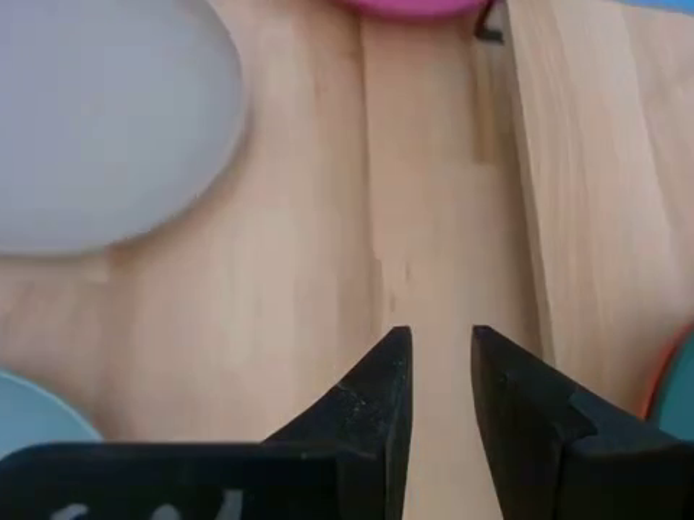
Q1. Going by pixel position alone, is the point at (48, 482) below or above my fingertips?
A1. below

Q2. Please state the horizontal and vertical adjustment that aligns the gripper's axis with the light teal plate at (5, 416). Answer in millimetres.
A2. left: 190; down: 83

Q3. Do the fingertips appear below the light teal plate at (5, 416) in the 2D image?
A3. no

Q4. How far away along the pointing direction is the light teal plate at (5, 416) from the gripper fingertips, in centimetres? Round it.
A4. 8

